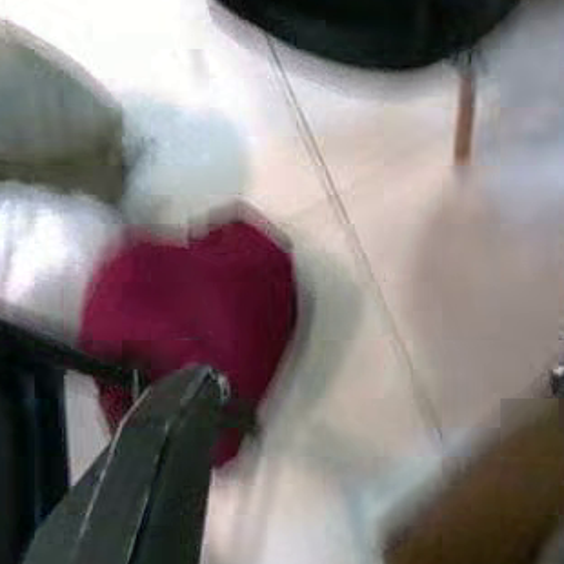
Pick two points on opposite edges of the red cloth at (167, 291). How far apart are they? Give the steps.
True span ≈ 25.4 cm
Edge pixels: (97, 273), (293, 326)
Apparent span = √((293 − 97)² + (326 − 273)²) = 203 px
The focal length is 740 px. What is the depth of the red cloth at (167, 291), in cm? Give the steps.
Distance from the camera = focal length × true span ÷ apparent span = 740 × 25.4 ÷ 203 = 92.6 cm
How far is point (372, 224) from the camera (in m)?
1.00
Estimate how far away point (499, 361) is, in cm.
85.2
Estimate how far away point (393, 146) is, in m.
1.04
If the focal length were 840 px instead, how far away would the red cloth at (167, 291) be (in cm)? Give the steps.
Distance from the camera = focal length × true span ÷ apparent span = 840 × 25.4 ÷ 203 = 105.1 cm
